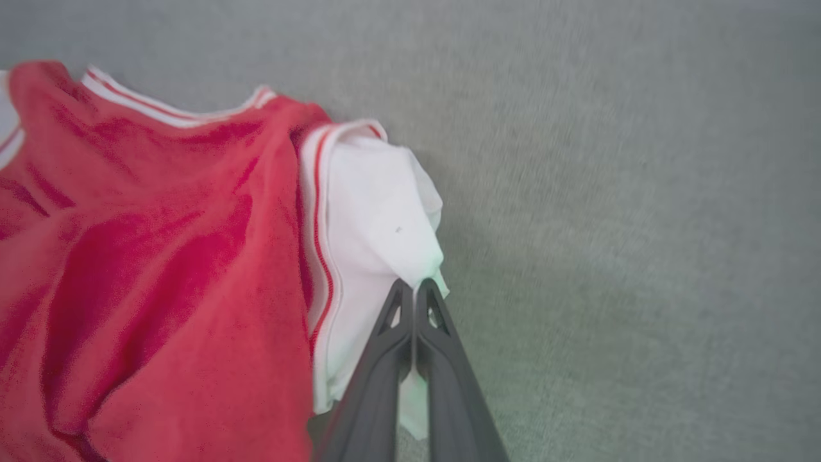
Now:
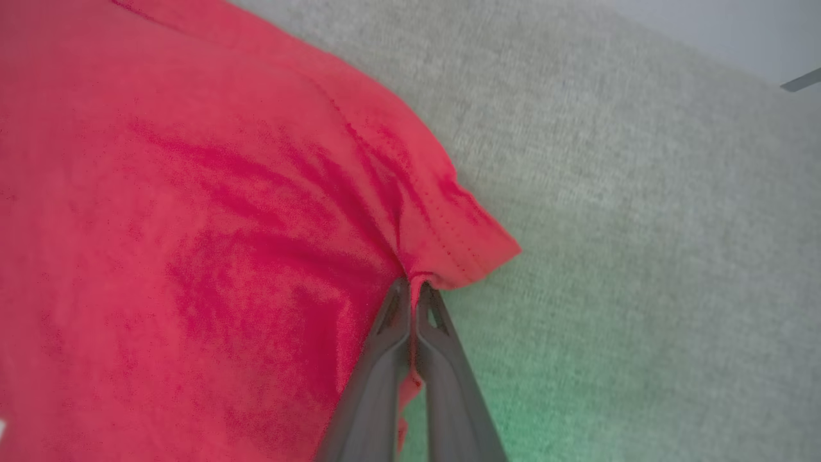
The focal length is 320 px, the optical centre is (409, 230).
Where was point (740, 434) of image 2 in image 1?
out of view
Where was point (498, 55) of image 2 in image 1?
out of view
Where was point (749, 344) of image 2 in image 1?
out of view
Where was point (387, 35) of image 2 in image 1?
out of view
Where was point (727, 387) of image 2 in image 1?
out of view
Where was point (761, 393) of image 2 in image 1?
out of view
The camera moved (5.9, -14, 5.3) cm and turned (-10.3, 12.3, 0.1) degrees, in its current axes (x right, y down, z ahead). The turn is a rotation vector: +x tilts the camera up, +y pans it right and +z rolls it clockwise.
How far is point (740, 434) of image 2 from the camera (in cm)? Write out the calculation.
Same point in image 1: out of view, so can't triangulate
Depth by eye ≈ 11.7 cm
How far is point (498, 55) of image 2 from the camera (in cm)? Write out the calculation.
Same point in image 1: out of view, so can't triangulate
Depth by eye ≈ 12.0 cm
